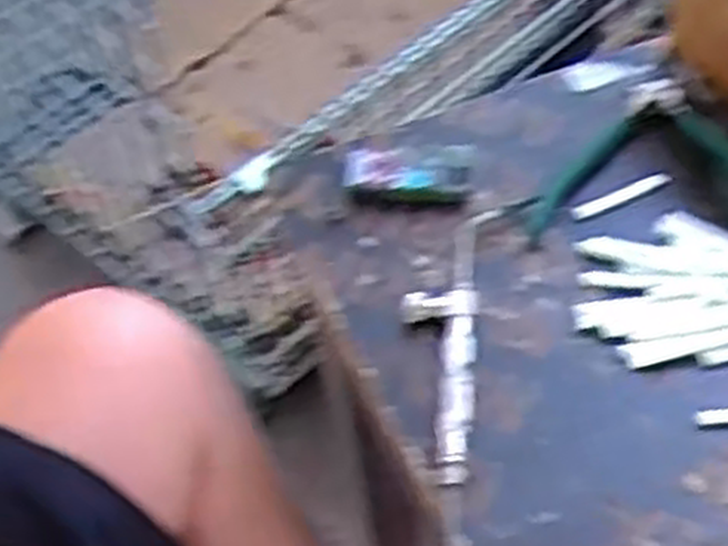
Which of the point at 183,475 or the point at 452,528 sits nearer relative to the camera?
the point at 452,528

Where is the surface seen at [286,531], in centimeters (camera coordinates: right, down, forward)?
(-4.4, 14.8, 62.1)

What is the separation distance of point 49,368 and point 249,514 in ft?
0.450

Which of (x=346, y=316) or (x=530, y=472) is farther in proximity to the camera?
(x=346, y=316)

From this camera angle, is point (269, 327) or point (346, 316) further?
point (269, 327)

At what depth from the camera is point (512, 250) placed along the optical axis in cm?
56.4

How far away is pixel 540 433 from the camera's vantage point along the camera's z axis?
49.1cm

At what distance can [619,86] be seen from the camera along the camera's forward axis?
637mm

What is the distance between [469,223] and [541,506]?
6.45 inches

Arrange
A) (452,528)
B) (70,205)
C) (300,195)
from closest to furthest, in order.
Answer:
(452,528)
(300,195)
(70,205)

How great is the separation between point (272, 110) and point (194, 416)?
95.3 cm

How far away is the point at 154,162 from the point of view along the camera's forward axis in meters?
1.020

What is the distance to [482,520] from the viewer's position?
461 mm

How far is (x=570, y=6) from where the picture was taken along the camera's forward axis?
1.209 metres

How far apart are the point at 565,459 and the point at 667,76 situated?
25.3 cm

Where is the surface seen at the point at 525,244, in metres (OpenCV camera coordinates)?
(0.085, -0.015, 0.565)

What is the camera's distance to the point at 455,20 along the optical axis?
101.8 centimetres

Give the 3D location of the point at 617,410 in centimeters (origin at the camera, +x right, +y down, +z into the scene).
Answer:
(11.7, 6.3, 49.4)

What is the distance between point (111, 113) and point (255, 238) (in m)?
0.210

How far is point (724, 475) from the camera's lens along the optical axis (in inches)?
18.32

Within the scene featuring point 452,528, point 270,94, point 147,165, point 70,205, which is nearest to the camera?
point 452,528

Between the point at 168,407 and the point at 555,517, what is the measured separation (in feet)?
0.665

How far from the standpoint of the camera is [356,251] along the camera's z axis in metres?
0.573
